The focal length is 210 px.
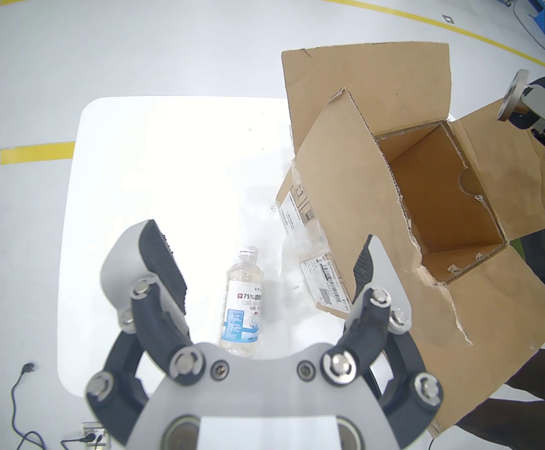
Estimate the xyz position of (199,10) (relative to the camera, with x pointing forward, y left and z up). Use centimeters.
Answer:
(136.7, 47.8, 159.2)

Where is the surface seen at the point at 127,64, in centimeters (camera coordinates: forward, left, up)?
(116.8, 84.5, 100.6)

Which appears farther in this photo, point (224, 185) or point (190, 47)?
point (190, 47)

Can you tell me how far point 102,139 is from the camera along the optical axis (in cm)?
41.0

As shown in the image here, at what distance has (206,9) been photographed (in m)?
1.38

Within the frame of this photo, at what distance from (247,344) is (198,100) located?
20.38 inches

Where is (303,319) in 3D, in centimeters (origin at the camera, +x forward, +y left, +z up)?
(38.6, -7.6, -17.7)

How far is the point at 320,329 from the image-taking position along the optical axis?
0.39 meters

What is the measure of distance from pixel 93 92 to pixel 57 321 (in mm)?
1367

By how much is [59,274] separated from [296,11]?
2269 millimetres

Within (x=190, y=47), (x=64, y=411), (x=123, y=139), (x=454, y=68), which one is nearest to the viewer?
(x=64, y=411)

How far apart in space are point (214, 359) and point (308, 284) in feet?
1.09

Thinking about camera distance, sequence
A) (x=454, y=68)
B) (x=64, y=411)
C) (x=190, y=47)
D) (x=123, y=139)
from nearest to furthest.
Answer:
(x=64, y=411) < (x=123, y=139) < (x=190, y=47) < (x=454, y=68)

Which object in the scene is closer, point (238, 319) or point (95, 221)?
point (238, 319)

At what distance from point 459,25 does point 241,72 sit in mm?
2827

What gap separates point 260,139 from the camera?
18.21 inches

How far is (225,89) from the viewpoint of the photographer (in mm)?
1229

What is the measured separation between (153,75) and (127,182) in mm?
1210

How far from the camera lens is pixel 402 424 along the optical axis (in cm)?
5.3

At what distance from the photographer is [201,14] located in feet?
4.46

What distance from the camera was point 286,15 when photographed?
58.67 inches

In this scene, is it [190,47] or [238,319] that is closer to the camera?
[238,319]

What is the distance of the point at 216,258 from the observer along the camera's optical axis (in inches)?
15.18
